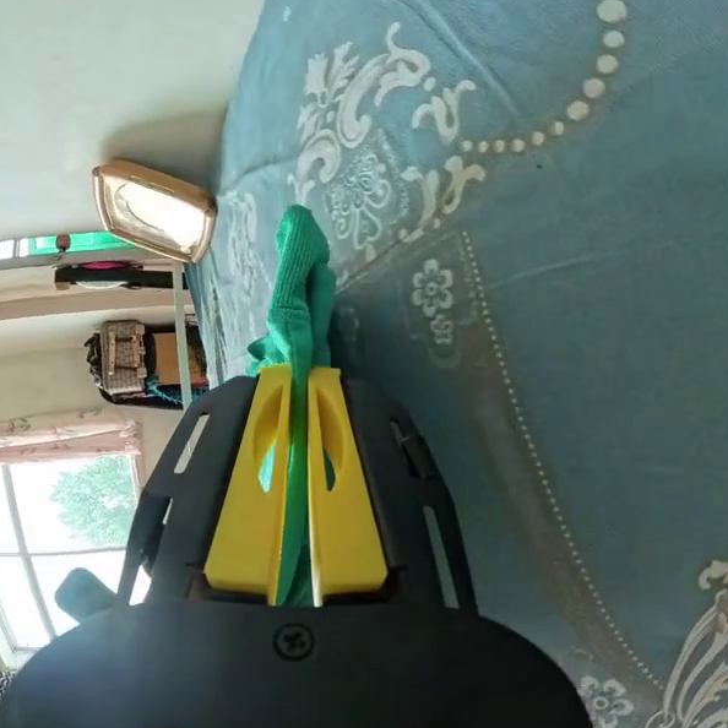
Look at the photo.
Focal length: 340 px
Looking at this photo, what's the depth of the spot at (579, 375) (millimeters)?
177

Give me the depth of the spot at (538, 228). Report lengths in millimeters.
188

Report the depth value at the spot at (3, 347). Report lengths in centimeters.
223.8

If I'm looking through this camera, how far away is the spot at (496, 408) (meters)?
0.227

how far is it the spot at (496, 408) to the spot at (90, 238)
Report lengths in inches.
69.7

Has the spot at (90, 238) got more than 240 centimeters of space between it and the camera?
No.

